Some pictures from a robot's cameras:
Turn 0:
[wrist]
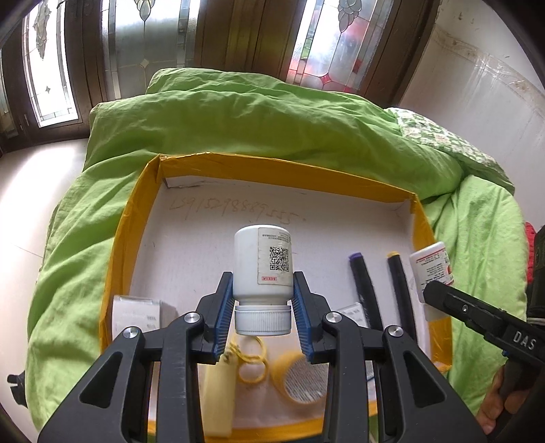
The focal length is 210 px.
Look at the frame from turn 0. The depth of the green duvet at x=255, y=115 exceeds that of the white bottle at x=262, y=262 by 0.139 meters.
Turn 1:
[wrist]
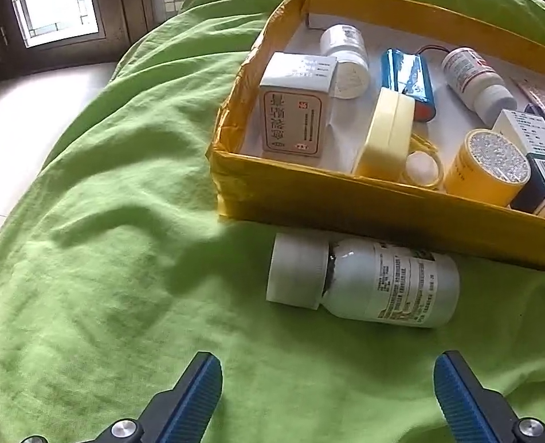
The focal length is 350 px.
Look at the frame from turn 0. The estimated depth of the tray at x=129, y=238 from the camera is 0.138 meters.
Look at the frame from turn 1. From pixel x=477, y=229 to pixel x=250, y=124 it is 0.125 meters.
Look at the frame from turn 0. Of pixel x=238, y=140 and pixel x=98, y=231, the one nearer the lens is pixel x=98, y=231.
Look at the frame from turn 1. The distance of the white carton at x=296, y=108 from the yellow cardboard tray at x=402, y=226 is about 0.076 meters.
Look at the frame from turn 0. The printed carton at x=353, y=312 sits 0.138 meters from the camera.
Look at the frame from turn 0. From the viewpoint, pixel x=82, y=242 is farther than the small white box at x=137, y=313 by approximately 0.043 meters.
